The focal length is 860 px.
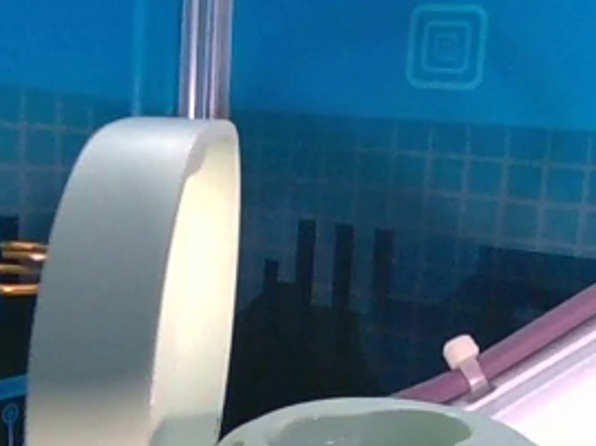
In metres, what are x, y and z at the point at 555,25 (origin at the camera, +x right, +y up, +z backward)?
(0.226, 0.172, -0.753)

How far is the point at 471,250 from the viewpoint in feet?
2.620

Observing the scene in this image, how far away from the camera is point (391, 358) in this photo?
0.842 meters

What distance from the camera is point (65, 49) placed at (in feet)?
2.576

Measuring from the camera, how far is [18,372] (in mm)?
764

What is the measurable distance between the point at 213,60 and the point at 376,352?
339mm

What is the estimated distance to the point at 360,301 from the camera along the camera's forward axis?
0.857m

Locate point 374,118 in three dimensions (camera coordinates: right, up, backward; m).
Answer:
(0.075, 0.100, -0.844)

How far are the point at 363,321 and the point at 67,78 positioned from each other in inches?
13.84

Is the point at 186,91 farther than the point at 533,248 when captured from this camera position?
Yes

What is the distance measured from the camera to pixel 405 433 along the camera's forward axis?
0.308 feet

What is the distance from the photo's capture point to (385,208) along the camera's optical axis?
0.842 metres

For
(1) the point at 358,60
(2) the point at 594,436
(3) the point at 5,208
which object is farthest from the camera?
(1) the point at 358,60

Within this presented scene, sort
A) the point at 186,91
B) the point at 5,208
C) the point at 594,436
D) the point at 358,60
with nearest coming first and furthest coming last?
the point at 594,436 → the point at 5,208 → the point at 358,60 → the point at 186,91

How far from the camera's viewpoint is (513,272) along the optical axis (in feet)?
2.552

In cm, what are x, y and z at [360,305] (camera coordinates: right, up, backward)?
(6.4, -8.3, -85.7)

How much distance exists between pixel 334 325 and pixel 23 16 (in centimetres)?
39.5

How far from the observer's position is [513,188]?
2.547 ft

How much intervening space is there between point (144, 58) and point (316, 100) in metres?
0.170

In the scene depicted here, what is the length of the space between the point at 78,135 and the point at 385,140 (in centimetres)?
28.2

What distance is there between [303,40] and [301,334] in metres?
0.295
